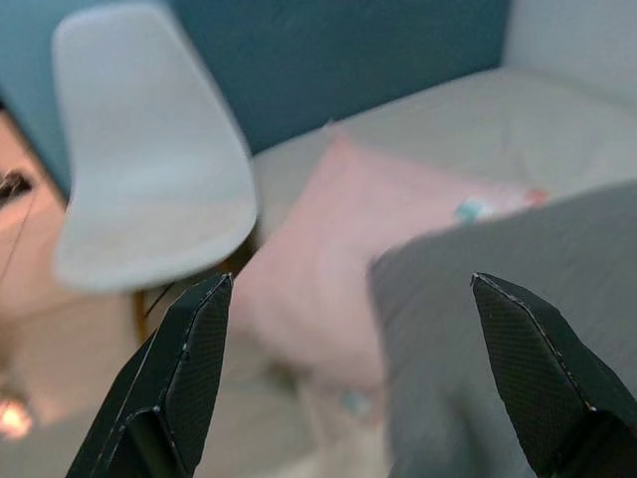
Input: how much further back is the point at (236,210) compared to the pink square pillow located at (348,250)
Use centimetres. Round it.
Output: 34 cm.
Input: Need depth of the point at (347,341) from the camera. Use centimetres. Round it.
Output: 42 cm.
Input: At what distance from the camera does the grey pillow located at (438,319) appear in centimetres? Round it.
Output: 27 cm.
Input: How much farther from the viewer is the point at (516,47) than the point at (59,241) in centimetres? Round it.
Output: 25 cm.
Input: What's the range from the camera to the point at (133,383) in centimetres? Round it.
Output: 7 cm.
